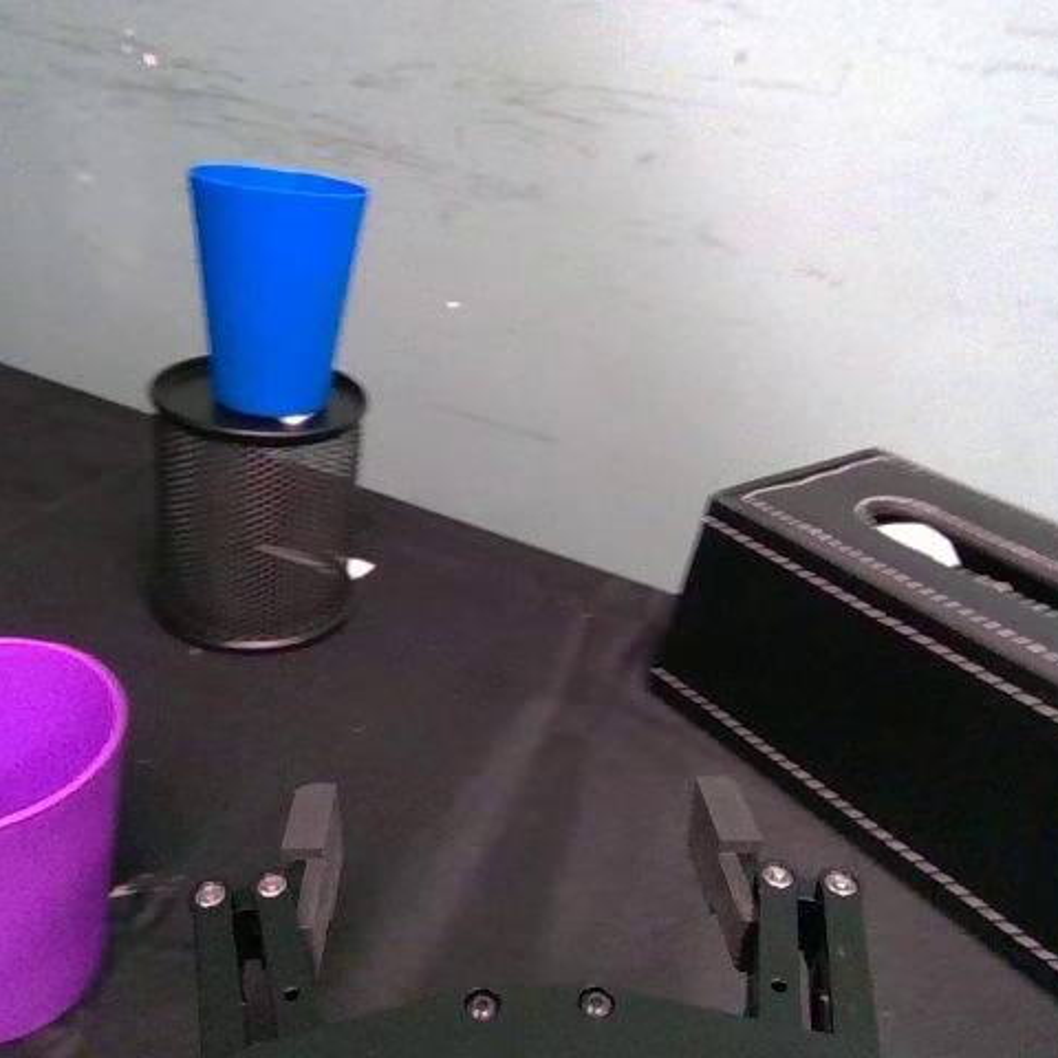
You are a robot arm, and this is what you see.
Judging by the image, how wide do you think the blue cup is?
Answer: 0.050 metres
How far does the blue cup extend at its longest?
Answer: 0.094 metres
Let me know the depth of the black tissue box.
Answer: 0.268 metres
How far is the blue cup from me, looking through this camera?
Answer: 0.285 metres
